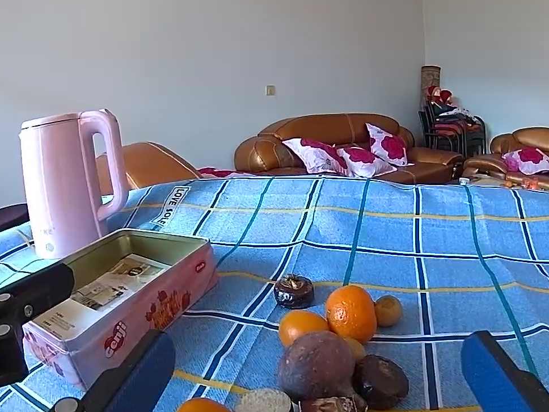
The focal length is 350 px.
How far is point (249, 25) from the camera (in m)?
2.52
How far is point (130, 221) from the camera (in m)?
0.54
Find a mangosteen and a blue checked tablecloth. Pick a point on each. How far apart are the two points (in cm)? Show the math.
Mangosteen: pixel (294, 290), depth ≈ 31.4 cm
Blue checked tablecloth: pixel (482, 295), depth ≈ 30.9 cm
Offset across the image ≈ 18.3 cm
Depth offset = 31.4 - 30.9 = 0.5 cm
Distance = sqrt(offset across the image^2 + depth offset^2) = sqrt(18.3^2 + 0.5^2) = 18.3 cm
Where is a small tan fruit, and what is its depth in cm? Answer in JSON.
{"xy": [387, 310], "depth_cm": 27.7}
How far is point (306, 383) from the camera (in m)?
0.18
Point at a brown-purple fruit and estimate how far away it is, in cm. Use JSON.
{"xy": [317, 364], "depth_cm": 18.7}
